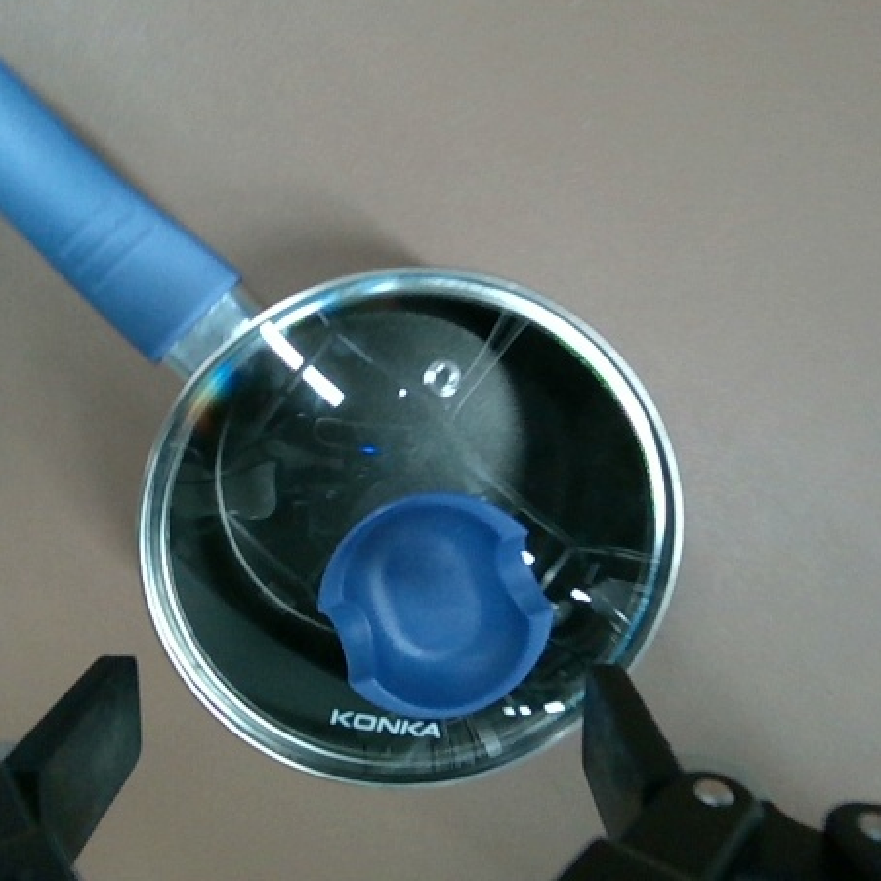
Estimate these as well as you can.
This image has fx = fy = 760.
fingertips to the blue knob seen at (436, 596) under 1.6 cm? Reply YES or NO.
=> NO
